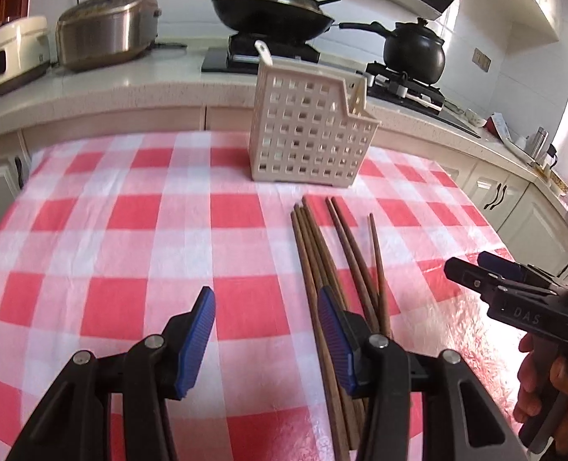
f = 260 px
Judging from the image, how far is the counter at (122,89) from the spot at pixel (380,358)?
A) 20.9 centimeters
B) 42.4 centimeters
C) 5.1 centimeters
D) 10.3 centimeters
B) 42.4 centimeters
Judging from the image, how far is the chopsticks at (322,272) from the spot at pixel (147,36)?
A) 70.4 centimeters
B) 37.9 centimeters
A) 70.4 centimeters
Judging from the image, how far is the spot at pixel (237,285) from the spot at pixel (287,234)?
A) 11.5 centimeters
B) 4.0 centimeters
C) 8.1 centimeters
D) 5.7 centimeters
C) 8.1 centimeters
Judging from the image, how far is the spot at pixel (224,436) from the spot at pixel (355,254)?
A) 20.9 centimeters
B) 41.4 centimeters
A) 20.9 centimeters
